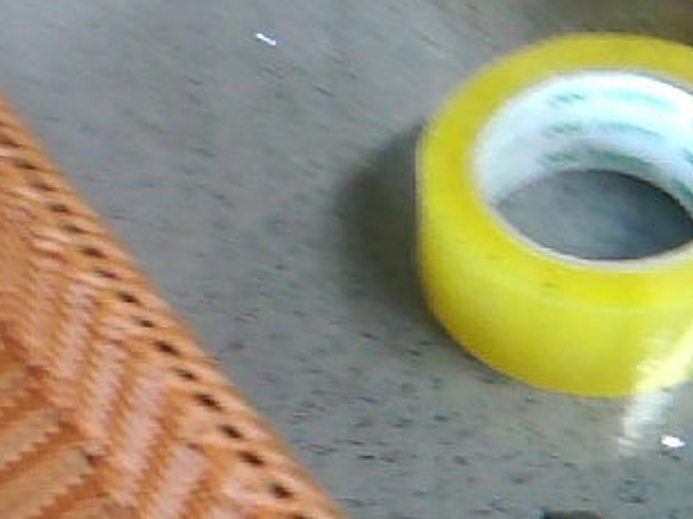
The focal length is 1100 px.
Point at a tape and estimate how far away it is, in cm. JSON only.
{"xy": [651, 109], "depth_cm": 36.3}
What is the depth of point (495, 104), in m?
0.356
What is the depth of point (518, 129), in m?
0.371
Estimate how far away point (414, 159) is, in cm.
41.2
